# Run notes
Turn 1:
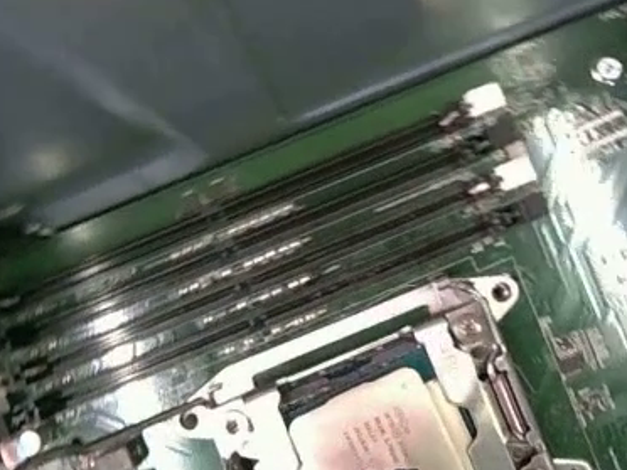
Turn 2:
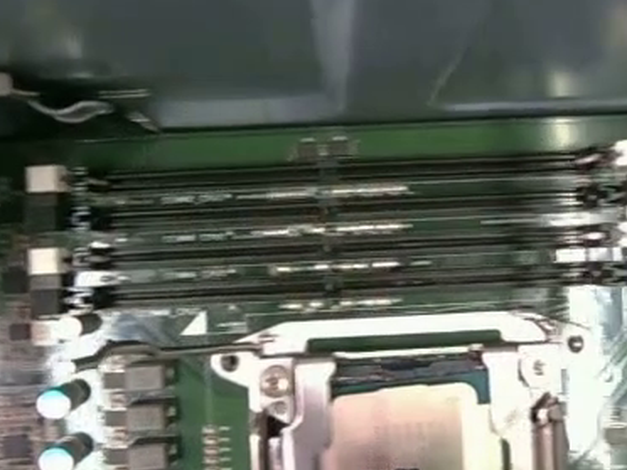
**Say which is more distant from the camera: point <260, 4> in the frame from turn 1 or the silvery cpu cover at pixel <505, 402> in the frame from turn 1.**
silvery cpu cover at pixel <505, 402> in the frame from turn 1

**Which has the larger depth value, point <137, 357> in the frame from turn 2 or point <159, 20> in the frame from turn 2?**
point <137, 357> in the frame from turn 2

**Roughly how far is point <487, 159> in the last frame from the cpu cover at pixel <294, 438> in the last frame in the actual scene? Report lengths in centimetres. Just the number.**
9.0

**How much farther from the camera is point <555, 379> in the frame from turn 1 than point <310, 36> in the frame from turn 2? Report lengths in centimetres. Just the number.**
6.1

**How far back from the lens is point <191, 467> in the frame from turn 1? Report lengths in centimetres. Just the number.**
18.8

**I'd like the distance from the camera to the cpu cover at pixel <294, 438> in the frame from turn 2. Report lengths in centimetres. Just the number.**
17.3

